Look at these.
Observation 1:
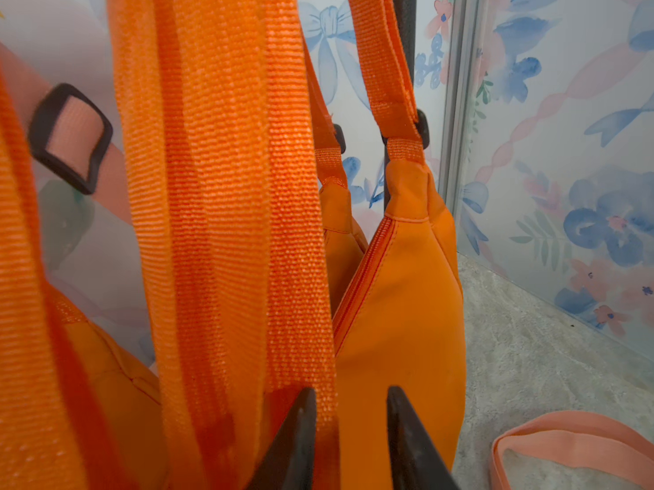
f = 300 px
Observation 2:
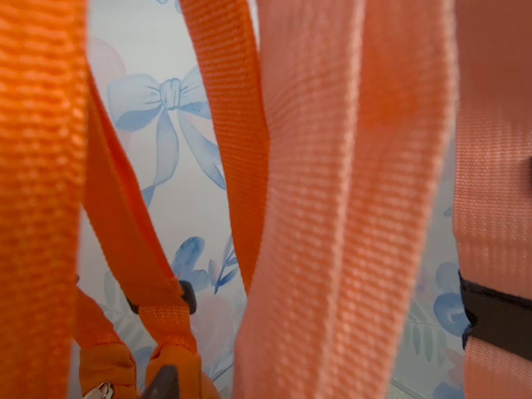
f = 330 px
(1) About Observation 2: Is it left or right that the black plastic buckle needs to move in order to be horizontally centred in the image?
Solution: left
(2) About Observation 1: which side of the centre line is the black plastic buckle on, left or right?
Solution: left
